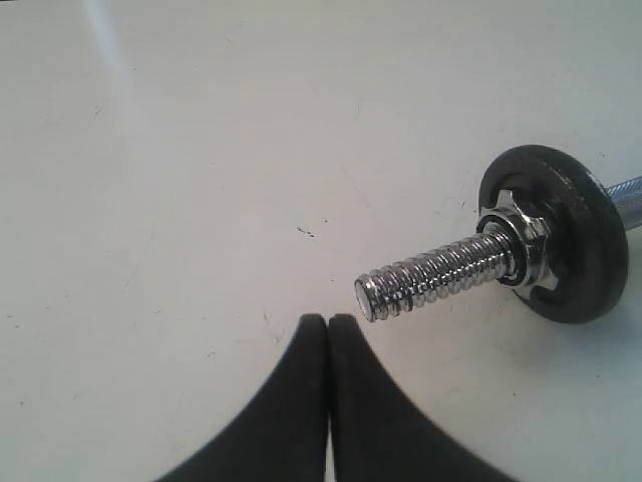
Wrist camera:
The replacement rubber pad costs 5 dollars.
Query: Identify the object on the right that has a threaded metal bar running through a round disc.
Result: It is a dumbbell with a weight plate on it.
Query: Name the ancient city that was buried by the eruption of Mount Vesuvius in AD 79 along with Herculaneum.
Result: Pompeii
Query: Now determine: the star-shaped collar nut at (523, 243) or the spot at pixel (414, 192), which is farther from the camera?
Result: The spot at pixel (414, 192).
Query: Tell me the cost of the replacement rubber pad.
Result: 5 dollars
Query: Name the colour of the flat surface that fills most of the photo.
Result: Pale greyish white
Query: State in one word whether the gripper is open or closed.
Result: Closed
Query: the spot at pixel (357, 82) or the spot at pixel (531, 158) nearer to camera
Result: The spot at pixel (531, 158).
